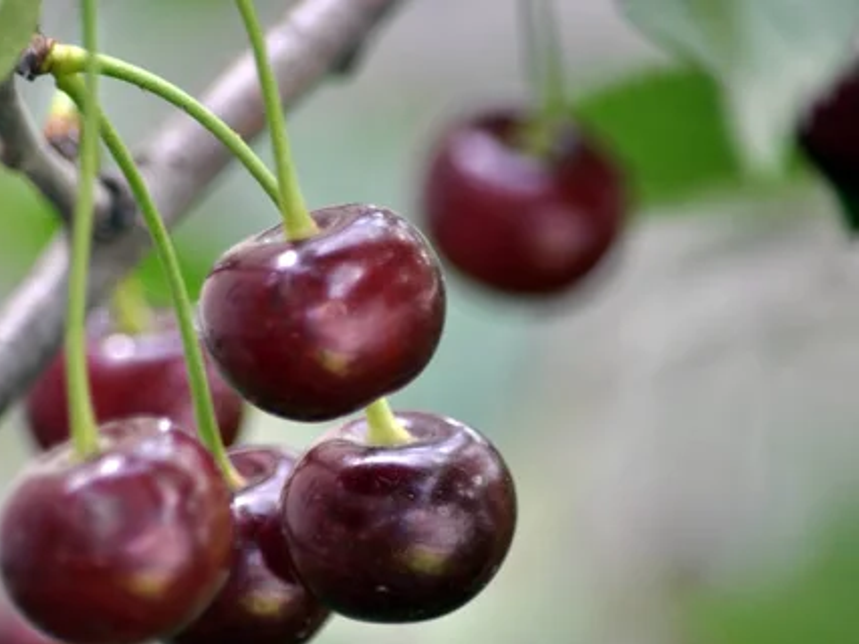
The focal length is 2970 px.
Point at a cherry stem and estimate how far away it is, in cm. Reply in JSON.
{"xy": [174, 291], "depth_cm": 25.9}
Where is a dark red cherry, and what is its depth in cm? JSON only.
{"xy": [325, 313], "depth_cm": 25.0}
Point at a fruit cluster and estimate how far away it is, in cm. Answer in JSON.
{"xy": [285, 503], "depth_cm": 26.5}
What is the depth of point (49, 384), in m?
0.333
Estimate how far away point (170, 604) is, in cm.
24.6
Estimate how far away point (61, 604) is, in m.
0.246
